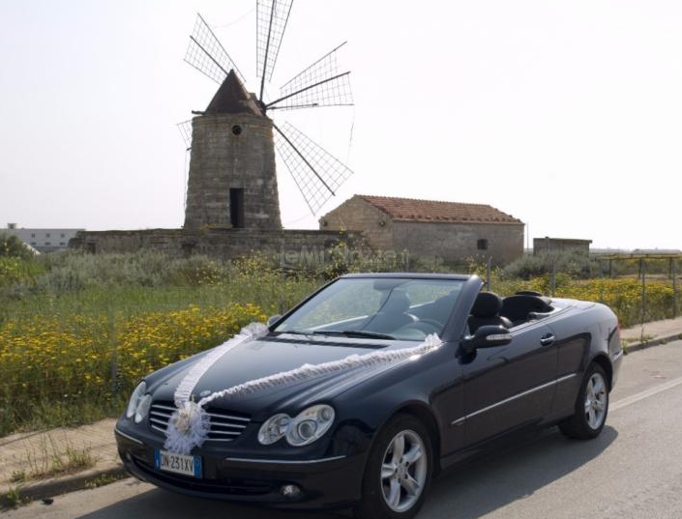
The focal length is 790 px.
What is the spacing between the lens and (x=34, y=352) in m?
7.68

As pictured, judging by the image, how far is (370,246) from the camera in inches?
1347

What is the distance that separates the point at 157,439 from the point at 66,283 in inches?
563

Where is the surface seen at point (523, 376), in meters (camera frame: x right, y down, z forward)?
(1.34, 0.86, 5.81)

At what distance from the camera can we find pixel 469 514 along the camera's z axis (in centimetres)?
486

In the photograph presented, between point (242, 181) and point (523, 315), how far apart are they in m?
24.5

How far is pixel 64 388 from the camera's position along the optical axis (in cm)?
766

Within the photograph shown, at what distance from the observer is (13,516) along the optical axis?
5.00 m

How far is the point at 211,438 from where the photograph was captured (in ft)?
14.7

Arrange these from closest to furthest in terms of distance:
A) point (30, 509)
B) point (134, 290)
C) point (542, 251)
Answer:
point (30, 509), point (134, 290), point (542, 251)

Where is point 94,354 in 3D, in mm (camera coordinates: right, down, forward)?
(-2503, 962, 8008)

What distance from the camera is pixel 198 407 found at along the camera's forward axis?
456cm

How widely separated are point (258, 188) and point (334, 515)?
86.8 ft

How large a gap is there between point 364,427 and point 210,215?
1044 inches

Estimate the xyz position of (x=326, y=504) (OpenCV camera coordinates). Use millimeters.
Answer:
(-79, 1332, 4297)

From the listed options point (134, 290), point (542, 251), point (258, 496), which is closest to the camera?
point (258, 496)

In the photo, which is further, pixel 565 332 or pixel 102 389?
pixel 102 389

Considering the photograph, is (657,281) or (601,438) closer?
(601,438)

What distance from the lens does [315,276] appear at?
21.0m

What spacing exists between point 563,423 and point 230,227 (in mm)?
23282

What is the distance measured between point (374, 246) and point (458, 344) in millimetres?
33057

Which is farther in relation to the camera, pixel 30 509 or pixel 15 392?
pixel 15 392

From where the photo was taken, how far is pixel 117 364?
802cm
